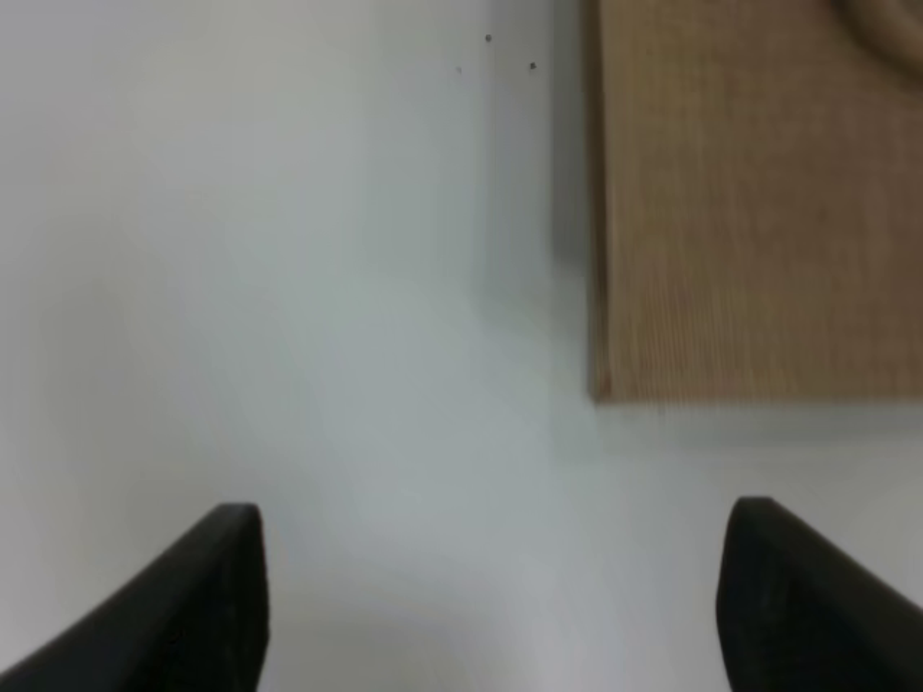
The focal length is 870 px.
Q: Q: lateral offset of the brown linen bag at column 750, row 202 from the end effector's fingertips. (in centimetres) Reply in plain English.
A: The lateral move that lines the hand up with the brown linen bag at column 750, row 202 is 11 cm right.
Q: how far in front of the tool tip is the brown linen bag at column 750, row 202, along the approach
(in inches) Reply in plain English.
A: The along-axis distance from the fingertips to the brown linen bag at column 750, row 202 works out to 10 in.
